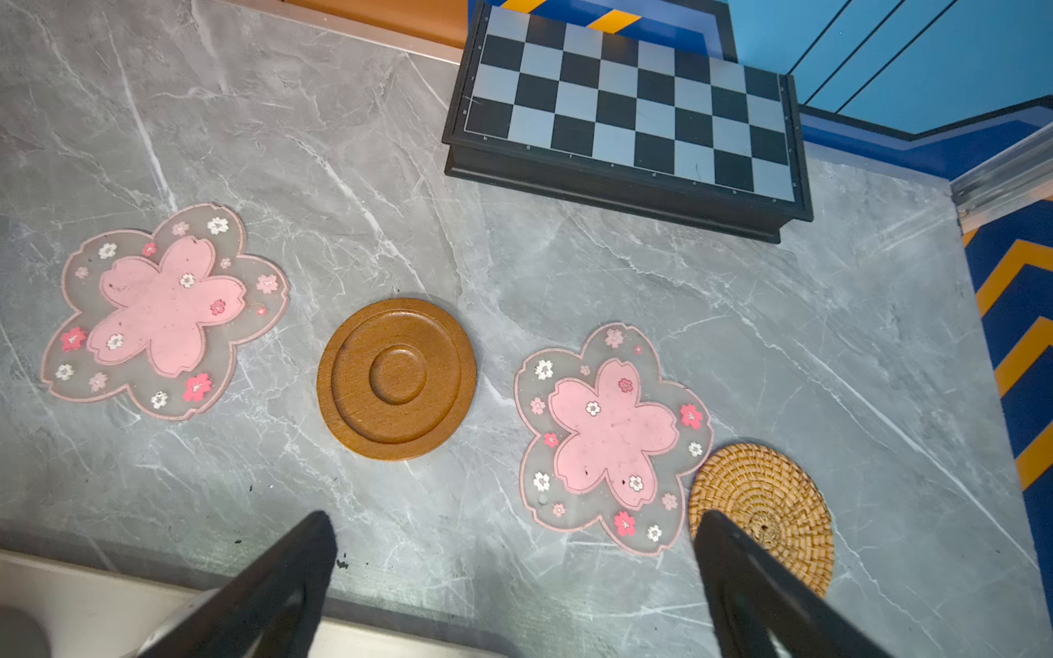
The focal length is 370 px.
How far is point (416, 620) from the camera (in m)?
0.229
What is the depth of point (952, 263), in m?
0.364
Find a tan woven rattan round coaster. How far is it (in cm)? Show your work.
Pixel: (751, 483)
Edges: (697, 476), (832, 539)
Apparent size = sqrt((832 - 697)**2 + (539 - 476)**2) = 149 px
Actual size ~ 10.4 cm
Distance from the camera = focal length * actual size / apparent size = 370 * 10.4 / 149 = 25.8 cm
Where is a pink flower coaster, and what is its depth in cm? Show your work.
Pixel: (170, 298)
Edges: (146, 411), (194, 205)
Apparent size = sqrt((194 - 146)**2 + (411 - 205)**2) = 212 px
Actual size ~ 14.9 cm
Distance from the camera = focal length * actual size / apparent size = 370 * 14.9 / 212 = 26.0 cm
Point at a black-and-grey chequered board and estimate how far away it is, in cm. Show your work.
Pixel: (576, 90)
Edges: (477, 68), (785, 137)
Apparent size = sqrt((785 - 477)**2 + (137 - 68)**2) = 316 px
Actual size ~ 28.5 cm
Distance from the camera = focal length * actual size / apparent size = 370 * 28.5 / 316 = 33.4 cm
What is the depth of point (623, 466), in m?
0.270
